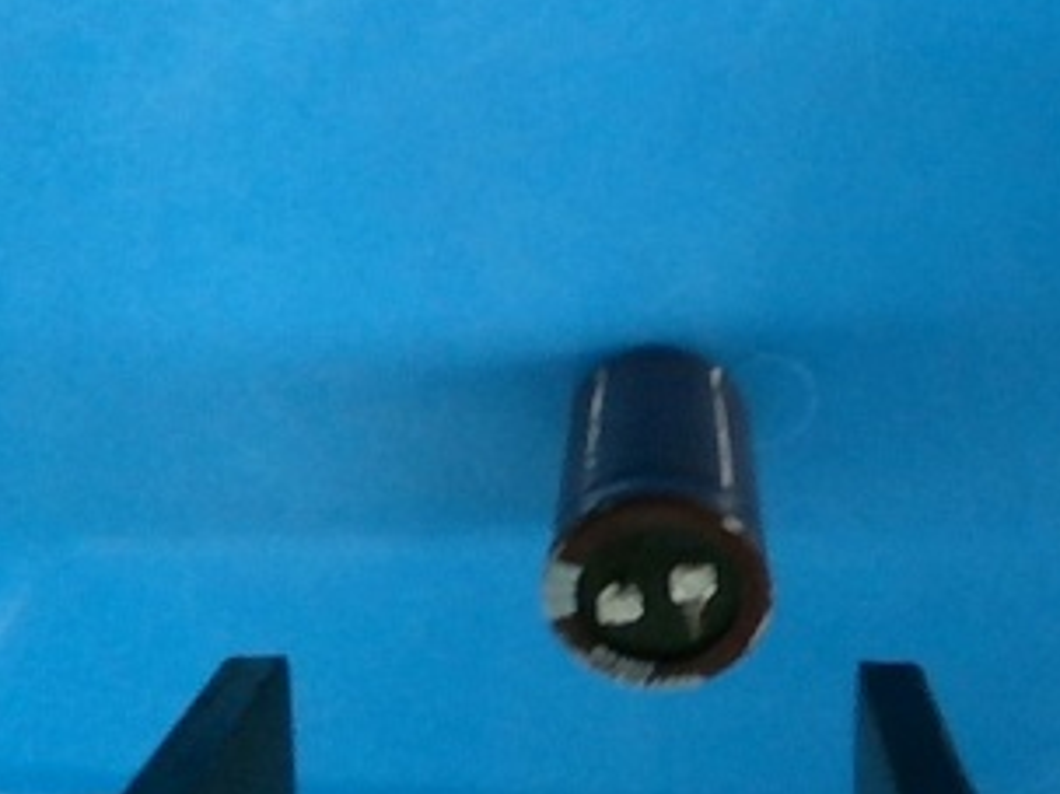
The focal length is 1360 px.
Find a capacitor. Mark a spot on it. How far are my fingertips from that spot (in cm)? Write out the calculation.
Where the fingertips would meet: at (569, 769), depth ≈ 16.4 cm
Capacitor: at (662, 515), depth ≈ 17.4 cm
Forward = object depth - fingertip depth = 17.4 - 16.4 = 1.0 cm
Right of the fingertips ≈ 1.1 cm
Down from the fingertips ≈ -2.9 cm
Distance = √(forward² + right² + down²) = √(1.0² + 1.1² + (-2.9)²) = 3.3 cm
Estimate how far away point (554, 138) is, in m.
0.203
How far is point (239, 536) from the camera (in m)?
0.228
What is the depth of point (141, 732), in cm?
24.2
